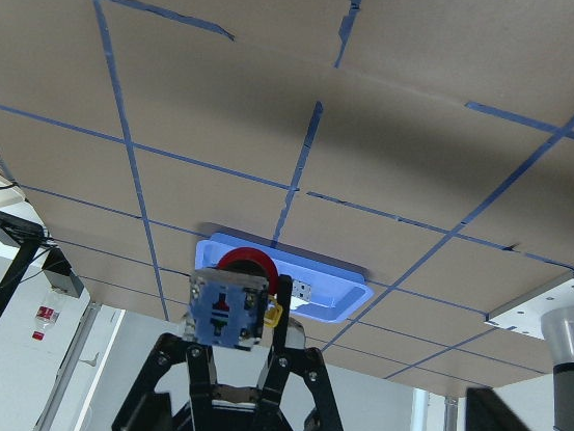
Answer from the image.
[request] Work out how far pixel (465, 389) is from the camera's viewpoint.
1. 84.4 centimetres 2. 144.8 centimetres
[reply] 2
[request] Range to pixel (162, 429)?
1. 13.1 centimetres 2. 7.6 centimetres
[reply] 1
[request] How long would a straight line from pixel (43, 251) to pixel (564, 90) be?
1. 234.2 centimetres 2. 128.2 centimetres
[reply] 2
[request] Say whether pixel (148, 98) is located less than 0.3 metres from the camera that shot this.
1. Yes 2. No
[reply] 2
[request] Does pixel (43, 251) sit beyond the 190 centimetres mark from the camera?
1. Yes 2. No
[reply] 2
